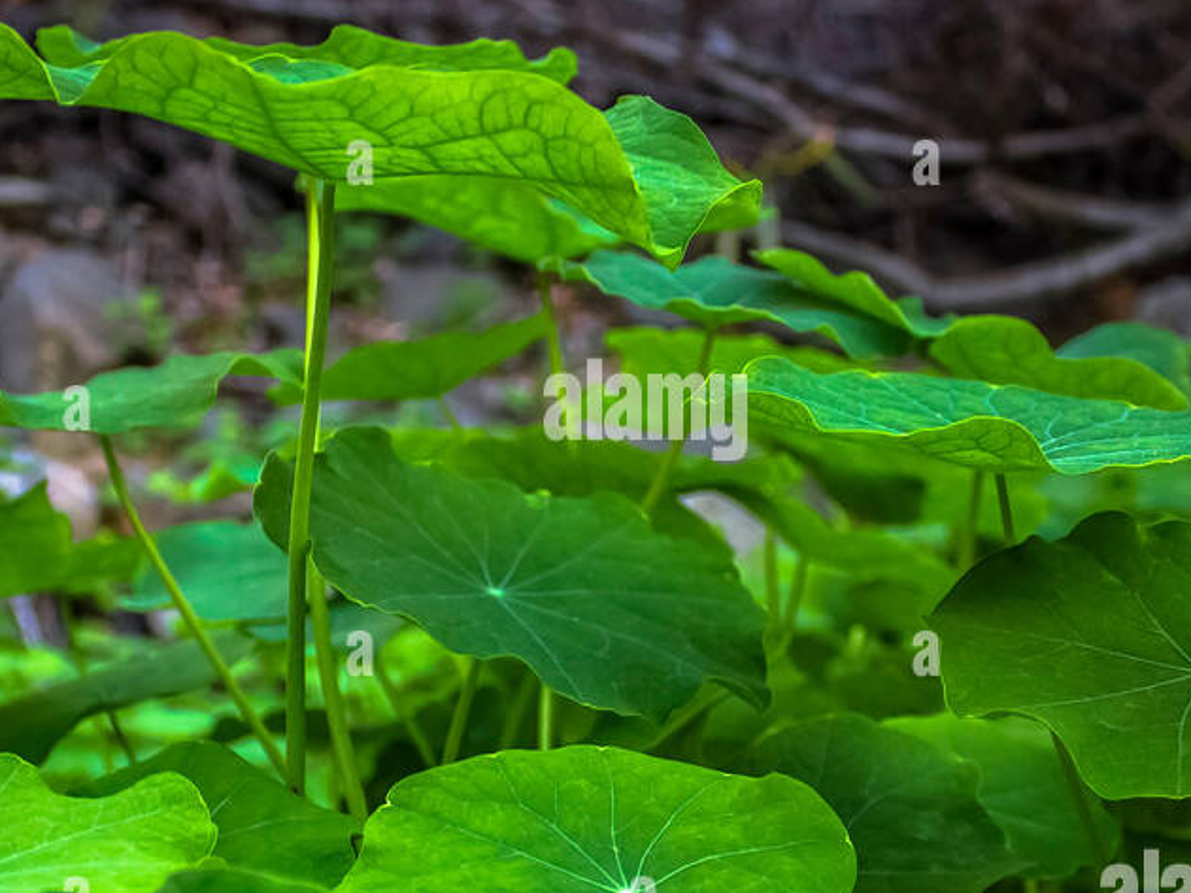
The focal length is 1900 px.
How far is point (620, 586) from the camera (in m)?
0.292
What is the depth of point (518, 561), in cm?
29.3
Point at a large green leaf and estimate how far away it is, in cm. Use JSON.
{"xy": [389, 119], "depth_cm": 22.7}
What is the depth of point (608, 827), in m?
0.237
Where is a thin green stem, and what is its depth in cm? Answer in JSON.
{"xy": [308, 472], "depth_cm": 24.9}
